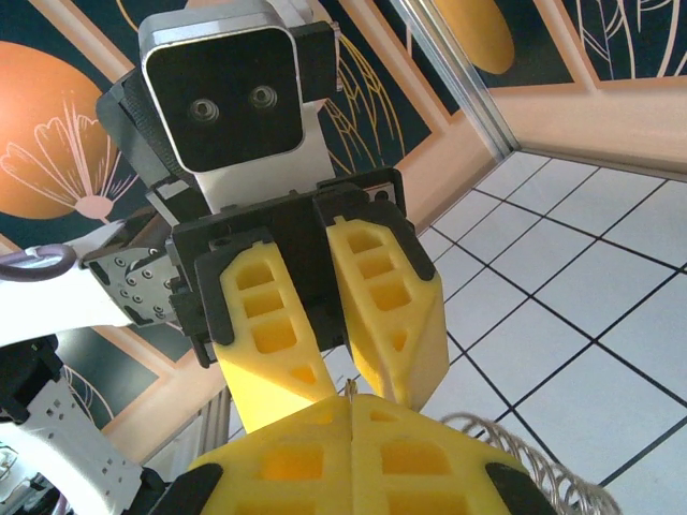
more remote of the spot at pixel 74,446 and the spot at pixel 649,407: spot at pixel 74,446
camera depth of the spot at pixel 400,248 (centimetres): 13
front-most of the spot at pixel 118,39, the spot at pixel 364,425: spot at pixel 364,425
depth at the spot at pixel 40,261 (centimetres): 28
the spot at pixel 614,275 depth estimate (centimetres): 43
